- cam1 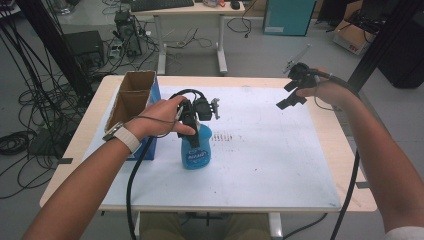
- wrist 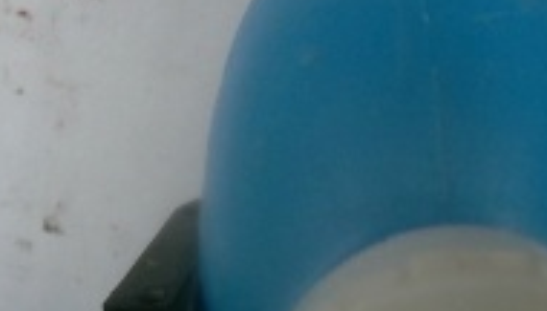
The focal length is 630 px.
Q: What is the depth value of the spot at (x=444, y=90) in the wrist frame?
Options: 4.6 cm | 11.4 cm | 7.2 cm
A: 7.2 cm
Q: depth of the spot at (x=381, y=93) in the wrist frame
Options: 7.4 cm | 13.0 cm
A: 7.4 cm
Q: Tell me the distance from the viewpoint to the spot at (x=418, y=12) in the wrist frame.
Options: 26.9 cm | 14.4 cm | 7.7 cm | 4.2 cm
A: 7.7 cm
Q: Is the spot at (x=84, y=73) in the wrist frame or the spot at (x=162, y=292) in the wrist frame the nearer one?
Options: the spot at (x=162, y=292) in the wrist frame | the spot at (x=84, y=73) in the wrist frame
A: the spot at (x=162, y=292) in the wrist frame
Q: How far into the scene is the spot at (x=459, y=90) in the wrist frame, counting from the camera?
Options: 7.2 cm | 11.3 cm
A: 7.2 cm
